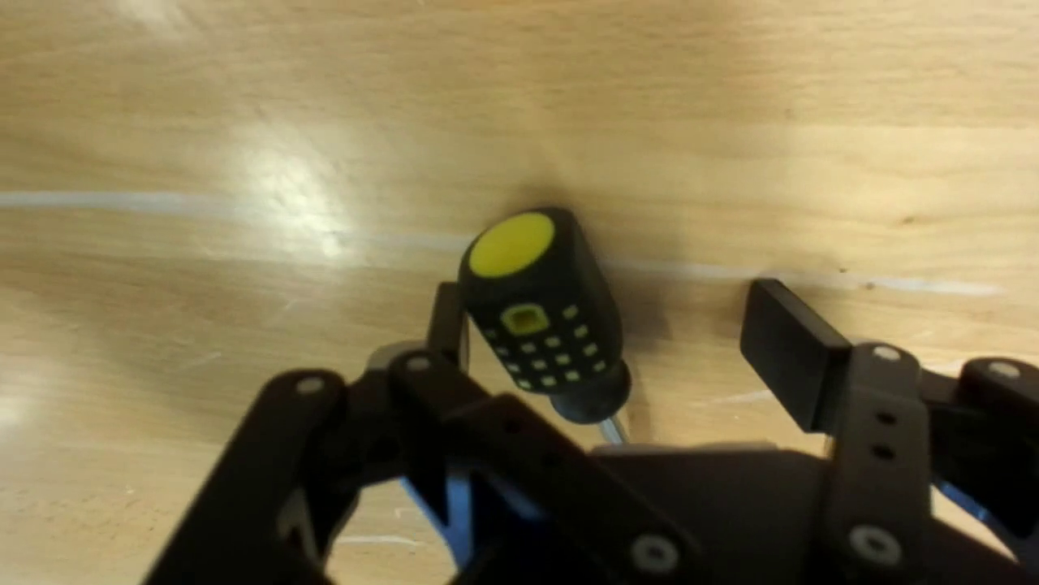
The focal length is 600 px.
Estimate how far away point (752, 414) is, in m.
0.186
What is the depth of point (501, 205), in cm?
16.0
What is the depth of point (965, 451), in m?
0.111
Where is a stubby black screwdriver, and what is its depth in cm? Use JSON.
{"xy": [539, 303], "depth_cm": 13.8}
